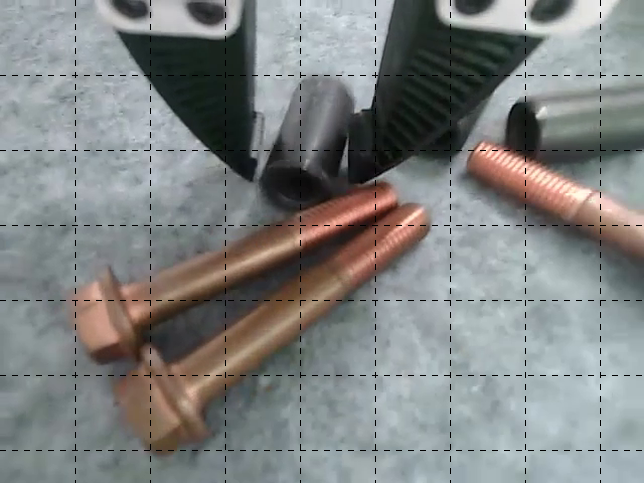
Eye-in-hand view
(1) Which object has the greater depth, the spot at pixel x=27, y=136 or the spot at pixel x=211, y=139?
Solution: The spot at pixel x=27, y=136.
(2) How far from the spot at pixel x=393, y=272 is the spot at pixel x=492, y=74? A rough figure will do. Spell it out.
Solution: Five centimetres.
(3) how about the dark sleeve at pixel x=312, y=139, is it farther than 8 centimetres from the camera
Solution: Yes.
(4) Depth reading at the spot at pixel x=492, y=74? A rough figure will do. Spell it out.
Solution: Nine centimetres.
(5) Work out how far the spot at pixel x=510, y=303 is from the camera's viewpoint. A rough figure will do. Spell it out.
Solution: Ten centimetres.
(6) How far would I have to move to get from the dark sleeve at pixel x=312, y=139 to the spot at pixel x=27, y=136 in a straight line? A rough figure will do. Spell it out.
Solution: Nine centimetres.
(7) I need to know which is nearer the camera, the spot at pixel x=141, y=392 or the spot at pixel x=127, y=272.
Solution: The spot at pixel x=141, y=392.
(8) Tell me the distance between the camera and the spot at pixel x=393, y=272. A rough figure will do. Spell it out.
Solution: Eleven centimetres.
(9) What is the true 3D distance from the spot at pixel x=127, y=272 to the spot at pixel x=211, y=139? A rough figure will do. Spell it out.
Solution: Four centimetres.
